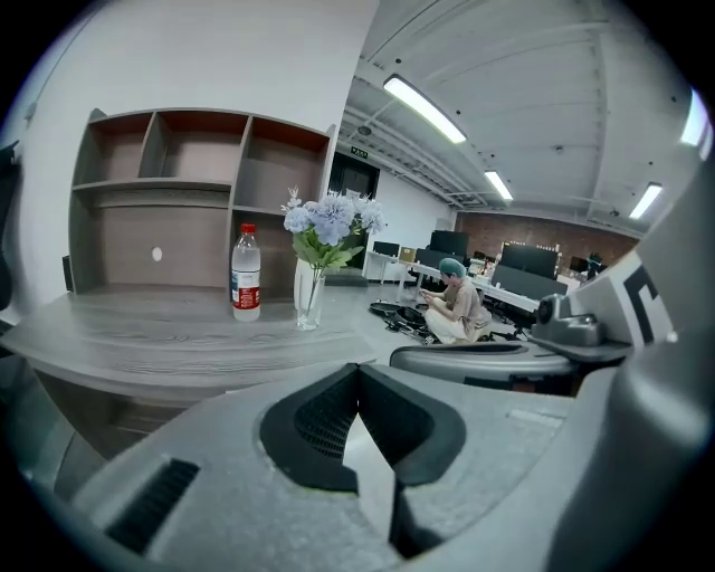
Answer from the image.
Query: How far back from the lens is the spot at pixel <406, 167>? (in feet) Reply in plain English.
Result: Measured from the camera, the spot at pixel <406, 167> is 10.6 feet away.
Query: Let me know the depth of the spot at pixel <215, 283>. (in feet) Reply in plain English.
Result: Seen from the camera, the spot at pixel <215, 283> lies at a depth of 1.6 feet.
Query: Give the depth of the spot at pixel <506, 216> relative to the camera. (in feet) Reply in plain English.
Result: The estimated depth of the spot at pixel <506, 216> from the camera is 11.6 feet.
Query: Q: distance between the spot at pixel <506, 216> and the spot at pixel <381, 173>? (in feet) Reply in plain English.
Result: From the spot at pixel <506, 216> to the spot at pixel <381, 173> it is 11.6 feet.
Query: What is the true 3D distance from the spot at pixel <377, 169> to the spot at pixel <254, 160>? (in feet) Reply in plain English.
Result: The Euclidean distance from the spot at pixel <377, 169> to the spot at pixel <254, 160> measures 11.9 feet.
